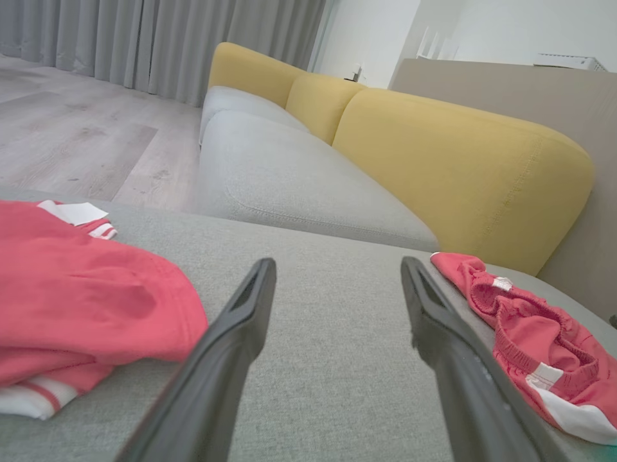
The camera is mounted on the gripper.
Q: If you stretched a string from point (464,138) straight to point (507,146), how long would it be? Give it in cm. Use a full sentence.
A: From point (464,138) to point (507,146) it is 14.1 centimeters.
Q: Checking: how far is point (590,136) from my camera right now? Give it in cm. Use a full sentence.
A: The estimated depth of point (590,136) from the camera is 79.6 centimeters.
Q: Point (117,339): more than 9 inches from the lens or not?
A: no
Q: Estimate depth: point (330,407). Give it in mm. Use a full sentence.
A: In this image, the depth of point (330,407) is roughly 199 millimeters.
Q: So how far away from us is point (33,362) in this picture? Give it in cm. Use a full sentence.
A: The camera sees point (33,362) at a depth of 15.1 centimeters.
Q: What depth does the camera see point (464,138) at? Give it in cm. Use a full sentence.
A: Looking through the camera, point (464,138) is about 83.7 centimeters away.
